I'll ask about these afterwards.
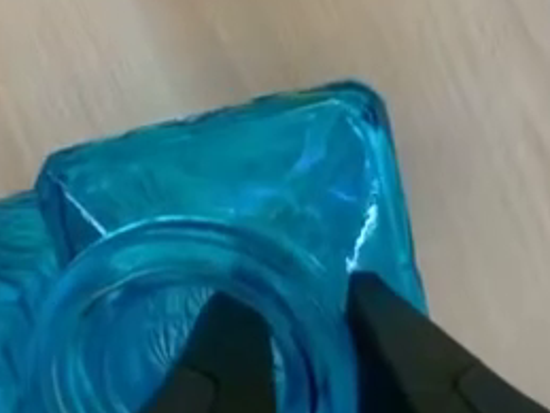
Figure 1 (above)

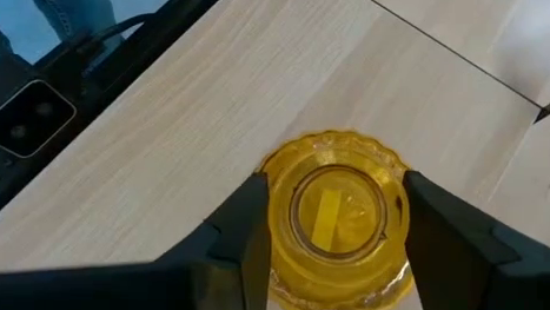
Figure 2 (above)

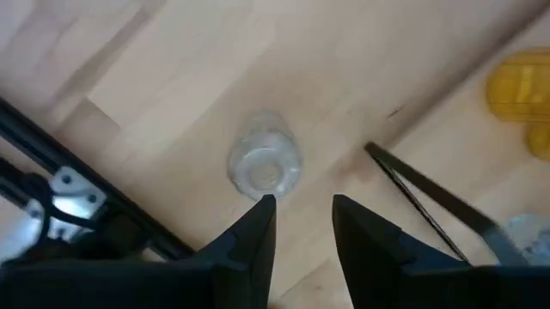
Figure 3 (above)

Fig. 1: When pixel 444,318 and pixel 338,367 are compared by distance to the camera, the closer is pixel 338,367.
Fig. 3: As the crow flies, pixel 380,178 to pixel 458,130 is 3.8 in.
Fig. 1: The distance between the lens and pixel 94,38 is 8.4 in.
